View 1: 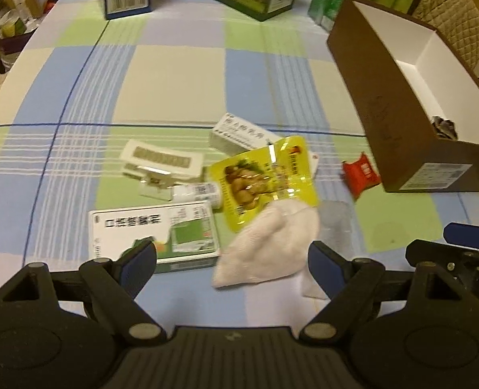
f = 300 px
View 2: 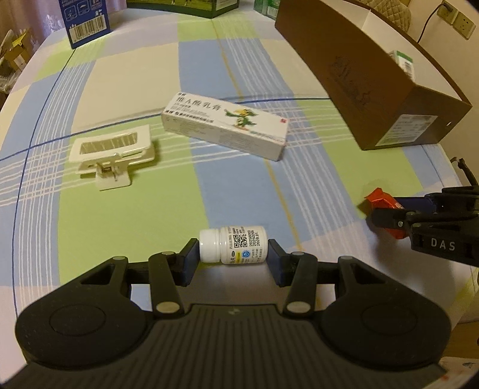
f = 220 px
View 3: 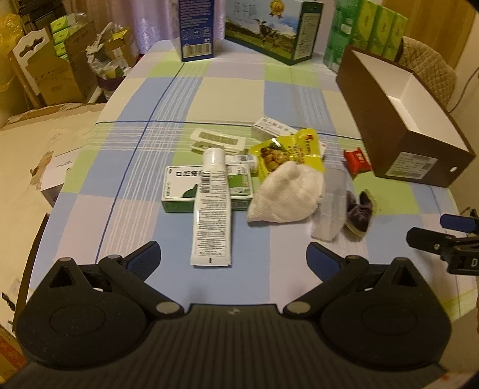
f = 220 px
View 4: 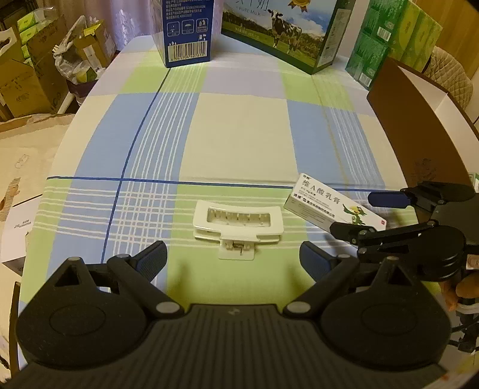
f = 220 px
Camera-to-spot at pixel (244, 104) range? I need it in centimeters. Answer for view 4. 33.5 cm.
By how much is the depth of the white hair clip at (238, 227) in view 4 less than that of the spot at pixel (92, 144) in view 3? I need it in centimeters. 15.2 cm.
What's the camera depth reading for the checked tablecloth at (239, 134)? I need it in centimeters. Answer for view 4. 30.0 cm.
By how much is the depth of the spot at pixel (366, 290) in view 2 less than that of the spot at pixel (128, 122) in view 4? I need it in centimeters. 23.2 cm.
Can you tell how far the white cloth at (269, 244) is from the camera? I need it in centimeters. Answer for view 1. 24.1 cm.
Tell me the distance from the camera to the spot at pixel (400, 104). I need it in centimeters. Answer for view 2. 17.0 cm.
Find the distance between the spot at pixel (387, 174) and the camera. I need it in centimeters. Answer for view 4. 29.7 cm.
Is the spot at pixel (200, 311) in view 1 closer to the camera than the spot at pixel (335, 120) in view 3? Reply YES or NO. YES.
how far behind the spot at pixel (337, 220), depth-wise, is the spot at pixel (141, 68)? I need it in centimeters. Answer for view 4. 14.8 cm.
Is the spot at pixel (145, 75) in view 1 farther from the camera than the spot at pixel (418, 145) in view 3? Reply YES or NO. YES.
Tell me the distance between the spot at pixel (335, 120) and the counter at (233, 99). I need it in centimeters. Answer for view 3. 21.9 cm.
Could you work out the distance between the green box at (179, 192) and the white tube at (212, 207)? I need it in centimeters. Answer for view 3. 4.7 cm.
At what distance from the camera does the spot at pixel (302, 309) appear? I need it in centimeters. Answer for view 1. 27.4 cm.
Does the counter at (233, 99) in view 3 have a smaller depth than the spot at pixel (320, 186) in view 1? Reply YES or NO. NO.
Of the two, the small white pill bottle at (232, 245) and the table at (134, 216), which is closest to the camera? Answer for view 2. The small white pill bottle.
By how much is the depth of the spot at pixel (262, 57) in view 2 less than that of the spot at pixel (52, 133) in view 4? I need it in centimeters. 29.9 cm.
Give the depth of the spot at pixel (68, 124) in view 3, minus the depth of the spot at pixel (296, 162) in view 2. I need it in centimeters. 55.6 cm.
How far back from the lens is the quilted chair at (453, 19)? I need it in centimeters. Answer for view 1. 60.3 cm.
